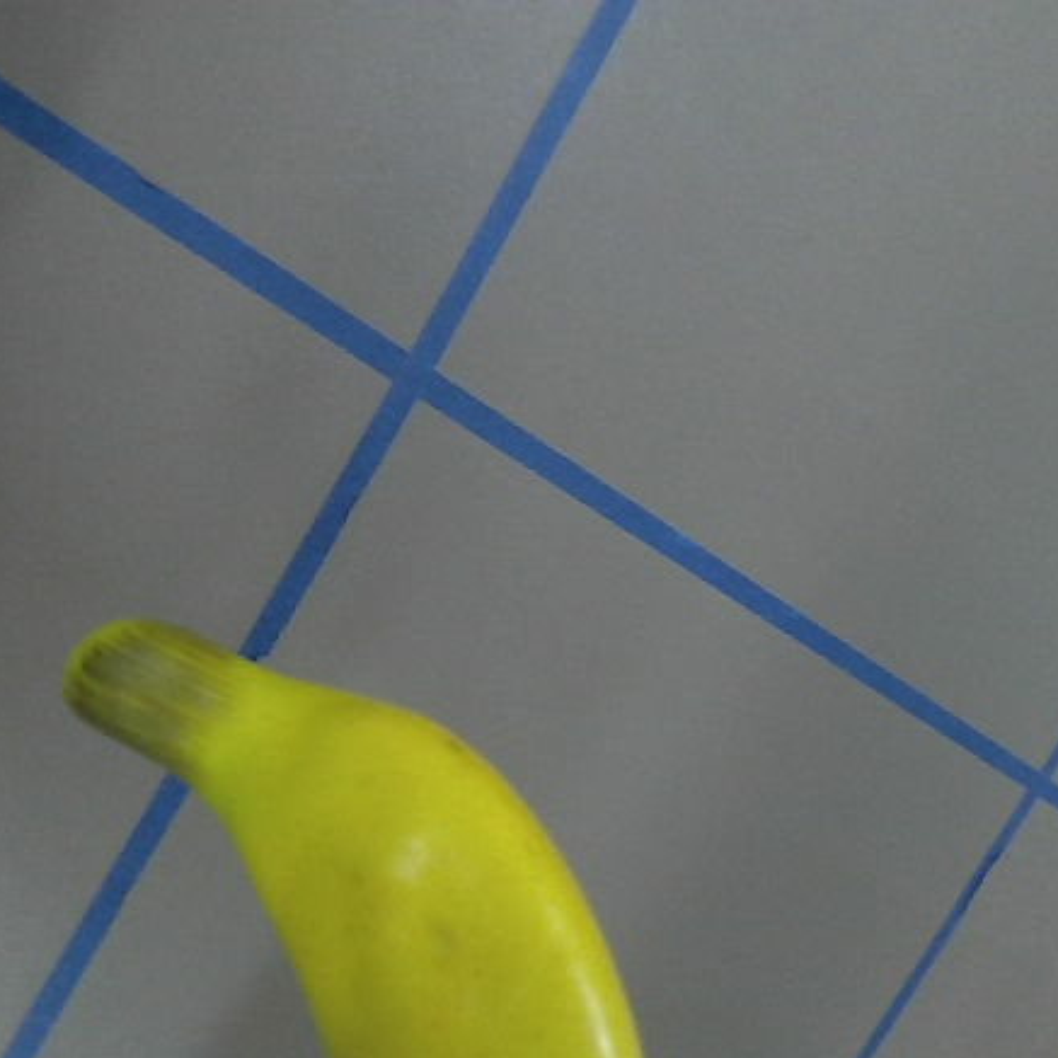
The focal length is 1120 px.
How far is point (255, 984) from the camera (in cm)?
39.6
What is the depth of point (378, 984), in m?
0.13
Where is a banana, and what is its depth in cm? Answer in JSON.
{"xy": [429, 913], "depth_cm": 13.4}
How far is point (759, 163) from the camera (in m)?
0.37
